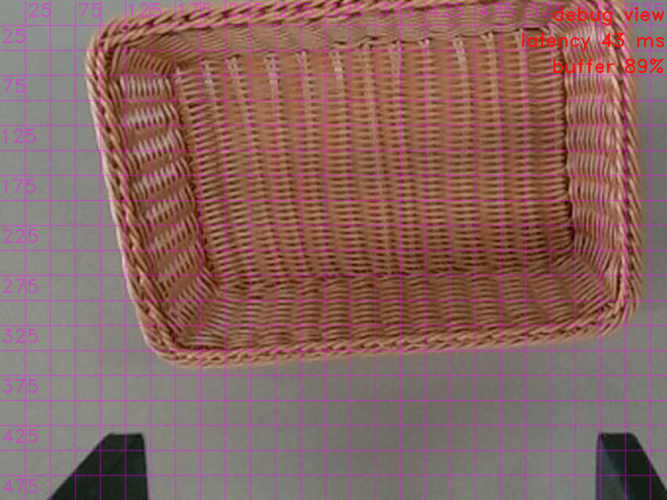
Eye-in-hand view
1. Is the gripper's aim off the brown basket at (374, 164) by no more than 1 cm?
No.
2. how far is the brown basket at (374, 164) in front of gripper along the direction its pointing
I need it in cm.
Around 38.5 cm.
